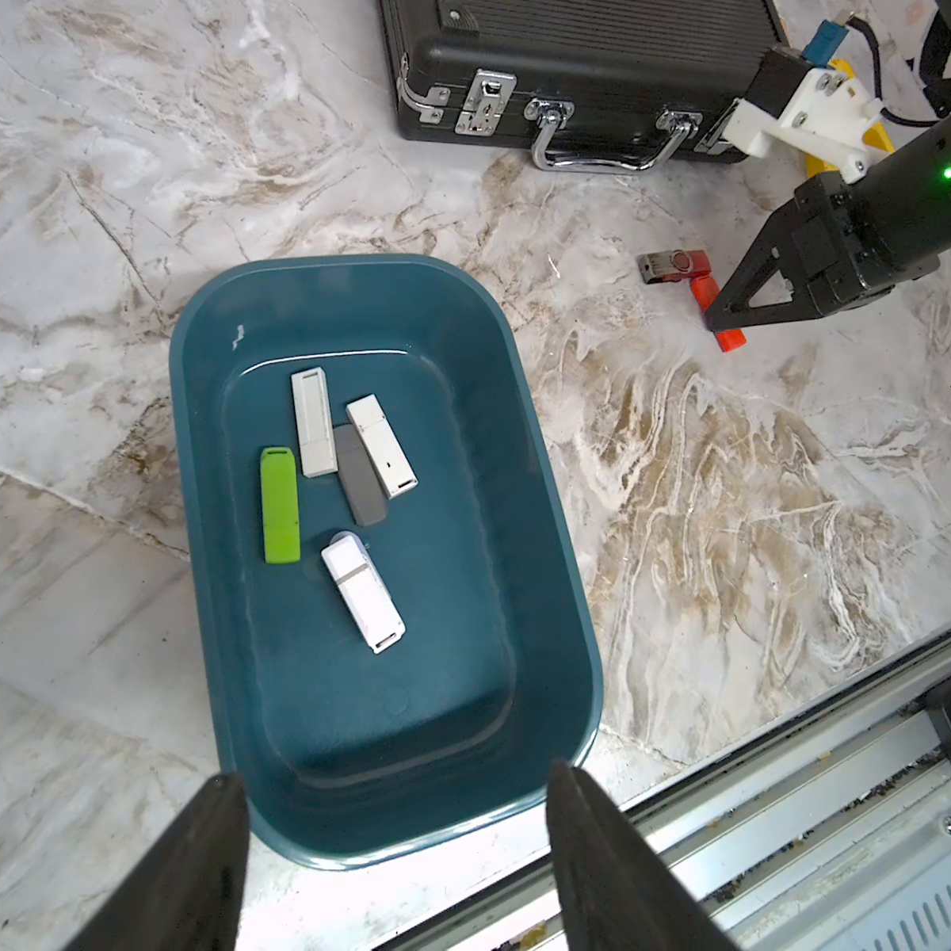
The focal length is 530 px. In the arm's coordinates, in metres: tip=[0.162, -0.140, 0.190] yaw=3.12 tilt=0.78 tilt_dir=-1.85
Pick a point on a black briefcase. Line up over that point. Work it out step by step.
Black briefcase: pixel (596, 84)
Spot straight below the gripper: (312, 705)
Error right in the image ≈ 0.159 m
Error up in the image ≈ 0.353 m
Image right, in the arm's axes = (cos(yaw), sin(yaw)) = (cos(3.12), sin(3.12)) = (-1.000, 0.022)
Image up, in the arm's axes = (-sin(yaw), cos(yaw)) = (-0.022, -1.000)
Move = error right × image right + error up × image up = 0.159 × (-1.000, 0.022) + 0.353 × (-0.022, -1.000) = (-0.167, -0.350) m
Target = tip + move = (0.162, -0.140) + (-0.167, -0.350) = (-0.005, -0.490) m
Distance to move = √((-0.167)² + (-0.350)²) = 0.388 m
Lined up before the move (within 0.02 m)? 0.388 ≥ 0.02, so no
